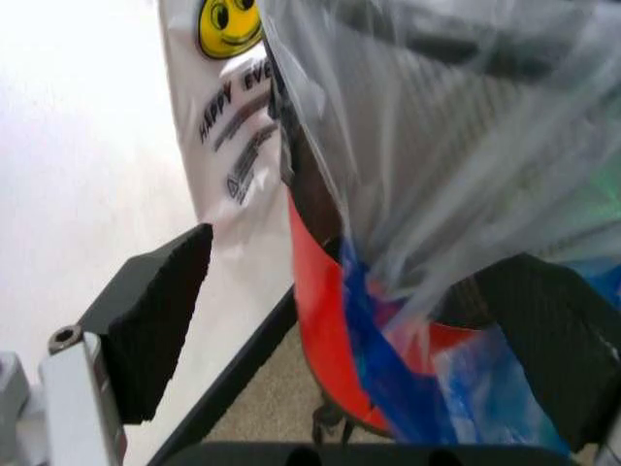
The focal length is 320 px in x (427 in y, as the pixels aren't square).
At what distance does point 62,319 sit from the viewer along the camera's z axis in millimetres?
333

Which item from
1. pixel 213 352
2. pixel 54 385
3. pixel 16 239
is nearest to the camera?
pixel 54 385

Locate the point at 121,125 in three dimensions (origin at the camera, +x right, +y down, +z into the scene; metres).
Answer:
(-0.194, -0.084, 0.322)

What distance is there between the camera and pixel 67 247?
0.320m

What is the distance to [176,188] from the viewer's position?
14.69 inches

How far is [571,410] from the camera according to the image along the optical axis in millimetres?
78

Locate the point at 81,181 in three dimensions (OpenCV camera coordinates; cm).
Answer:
(-22.9, -4.0, 31.2)

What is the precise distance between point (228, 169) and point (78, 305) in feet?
0.652

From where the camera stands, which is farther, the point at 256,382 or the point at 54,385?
the point at 256,382

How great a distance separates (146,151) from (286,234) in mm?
220

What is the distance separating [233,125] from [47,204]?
0.200 metres

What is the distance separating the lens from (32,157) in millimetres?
285

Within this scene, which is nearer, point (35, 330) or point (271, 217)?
point (35, 330)

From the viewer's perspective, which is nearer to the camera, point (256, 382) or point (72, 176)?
point (72, 176)

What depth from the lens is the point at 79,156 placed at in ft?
1.005

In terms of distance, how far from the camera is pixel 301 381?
49.5cm

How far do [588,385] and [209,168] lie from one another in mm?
347

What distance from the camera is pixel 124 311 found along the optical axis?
0.251ft

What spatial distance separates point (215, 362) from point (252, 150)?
0.807 feet

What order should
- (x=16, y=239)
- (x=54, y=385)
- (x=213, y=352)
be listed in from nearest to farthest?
(x=54, y=385)
(x=16, y=239)
(x=213, y=352)

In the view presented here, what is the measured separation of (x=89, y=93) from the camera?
0.299 metres

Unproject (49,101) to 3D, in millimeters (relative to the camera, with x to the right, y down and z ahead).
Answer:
(-237, -90, 282)
